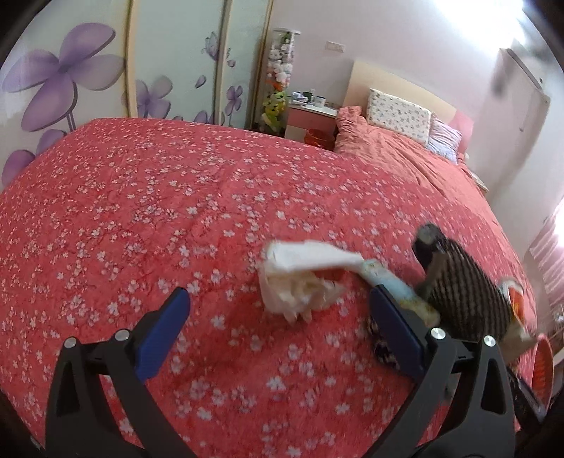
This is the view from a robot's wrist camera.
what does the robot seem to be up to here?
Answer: it seems to be reaching down to pick up a crumpled whitish item from the bed.
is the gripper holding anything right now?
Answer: no, nothing between its fingers
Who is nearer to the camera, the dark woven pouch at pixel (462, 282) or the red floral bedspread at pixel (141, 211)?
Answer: The dark woven pouch
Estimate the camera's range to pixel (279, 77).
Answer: Roughly 1563 millimeters
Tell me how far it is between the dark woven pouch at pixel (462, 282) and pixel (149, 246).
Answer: Roughly 267 millimeters
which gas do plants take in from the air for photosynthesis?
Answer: carbon dioxide
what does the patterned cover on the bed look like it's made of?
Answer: fabric
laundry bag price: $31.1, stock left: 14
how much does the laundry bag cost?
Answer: $31.1
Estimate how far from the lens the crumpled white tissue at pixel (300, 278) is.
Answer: Roughly 149 millimeters
